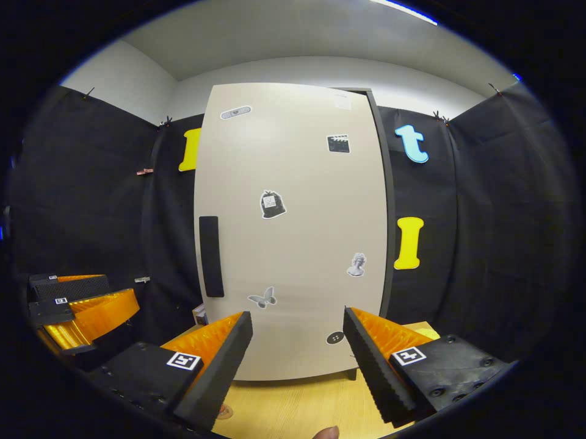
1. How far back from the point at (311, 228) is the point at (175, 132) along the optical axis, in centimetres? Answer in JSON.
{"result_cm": 58.8}
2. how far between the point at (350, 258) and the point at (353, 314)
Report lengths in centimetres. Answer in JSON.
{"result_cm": 26.1}
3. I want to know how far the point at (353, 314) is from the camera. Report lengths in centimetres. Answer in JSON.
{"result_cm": 12.4}
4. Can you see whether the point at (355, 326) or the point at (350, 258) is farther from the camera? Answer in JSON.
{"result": "point at (350, 258)"}
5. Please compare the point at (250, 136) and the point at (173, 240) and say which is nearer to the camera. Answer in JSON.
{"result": "point at (250, 136)"}
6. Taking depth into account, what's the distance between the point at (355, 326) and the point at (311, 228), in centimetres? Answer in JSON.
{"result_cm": 27.4}
